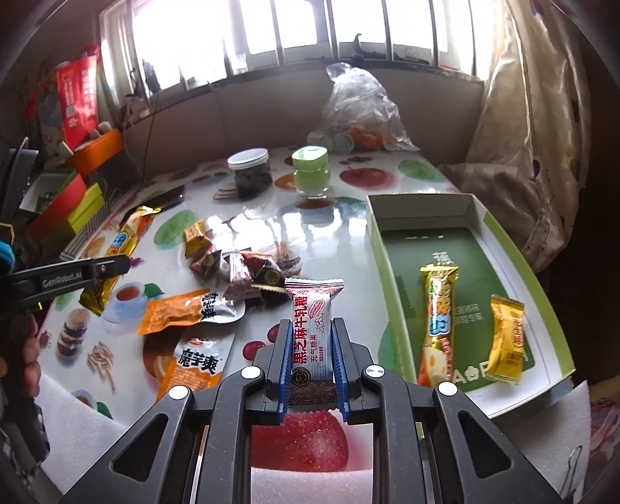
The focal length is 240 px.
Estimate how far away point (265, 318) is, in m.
0.204
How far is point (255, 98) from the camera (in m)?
0.492
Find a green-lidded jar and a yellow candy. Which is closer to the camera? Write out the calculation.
Green-lidded jar: at (310, 171), depth ~ 31.7 cm
Yellow candy: at (506, 340), depth ~ 12.9 cm
Compare the depths: 12.9 < 31.7
Closer: yellow candy
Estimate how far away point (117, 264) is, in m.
0.155
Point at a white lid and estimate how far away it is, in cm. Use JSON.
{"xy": [248, 157], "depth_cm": 34.8}
